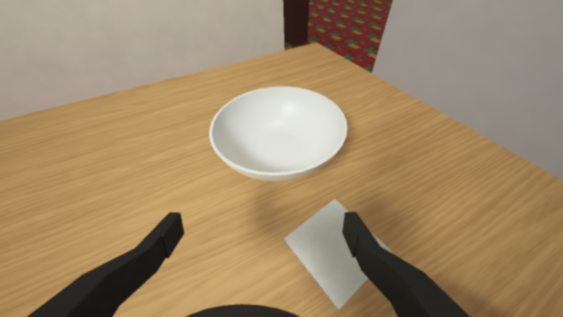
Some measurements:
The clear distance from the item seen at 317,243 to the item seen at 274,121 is 3.7 cm.
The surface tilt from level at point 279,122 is 31°.
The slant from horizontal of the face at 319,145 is 37°.
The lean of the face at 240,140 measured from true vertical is 53°.
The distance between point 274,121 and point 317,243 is 18.1 cm.
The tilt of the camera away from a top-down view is 42°.
